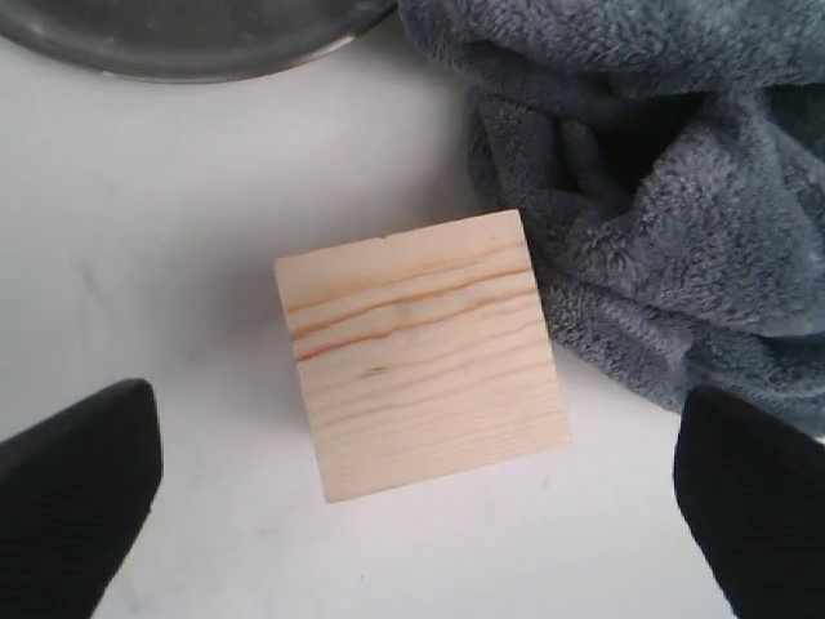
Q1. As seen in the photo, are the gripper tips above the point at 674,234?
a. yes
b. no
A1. b

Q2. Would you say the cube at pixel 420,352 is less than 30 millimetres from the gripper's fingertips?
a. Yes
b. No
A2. b

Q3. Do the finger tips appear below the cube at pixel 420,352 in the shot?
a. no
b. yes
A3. b

